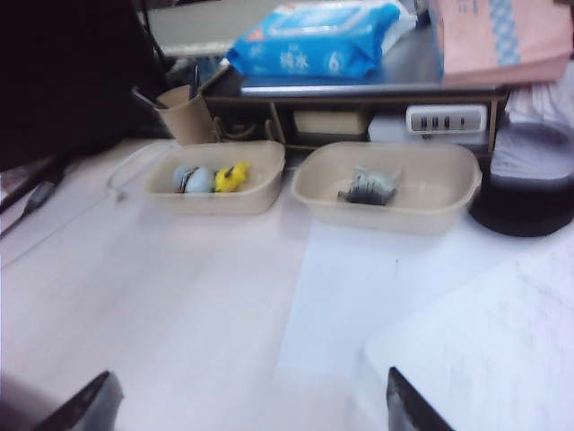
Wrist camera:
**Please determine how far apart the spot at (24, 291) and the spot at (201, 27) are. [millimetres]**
Looks like 512 millimetres.

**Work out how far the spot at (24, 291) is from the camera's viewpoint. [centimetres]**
The depth is 50.6 centimetres.

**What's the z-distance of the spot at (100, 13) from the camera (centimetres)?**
It's 55.1 centimetres away.

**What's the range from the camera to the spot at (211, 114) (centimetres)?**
Roughly 54.4 centimetres from the viewpoint.

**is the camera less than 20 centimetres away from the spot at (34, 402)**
no

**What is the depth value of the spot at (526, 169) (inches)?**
Estimated at 15.2 inches.

